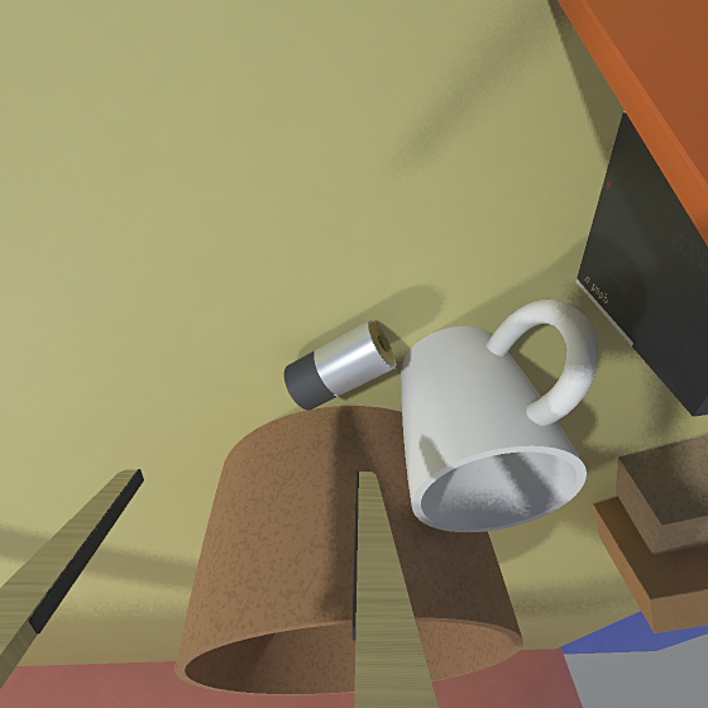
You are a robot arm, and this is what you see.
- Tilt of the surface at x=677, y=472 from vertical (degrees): 0
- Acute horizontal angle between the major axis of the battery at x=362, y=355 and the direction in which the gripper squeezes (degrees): 32
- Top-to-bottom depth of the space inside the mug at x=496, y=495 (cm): 6.8
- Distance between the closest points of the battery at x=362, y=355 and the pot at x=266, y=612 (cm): 2.2
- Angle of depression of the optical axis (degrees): 47
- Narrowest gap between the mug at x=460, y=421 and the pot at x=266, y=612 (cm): 0.6
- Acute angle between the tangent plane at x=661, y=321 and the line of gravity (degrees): 0
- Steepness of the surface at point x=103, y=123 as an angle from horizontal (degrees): 0
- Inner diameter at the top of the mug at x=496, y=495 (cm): 6.3
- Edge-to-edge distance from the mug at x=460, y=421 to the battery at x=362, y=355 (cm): 0.9
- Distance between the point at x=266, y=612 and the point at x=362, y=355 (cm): 11.3
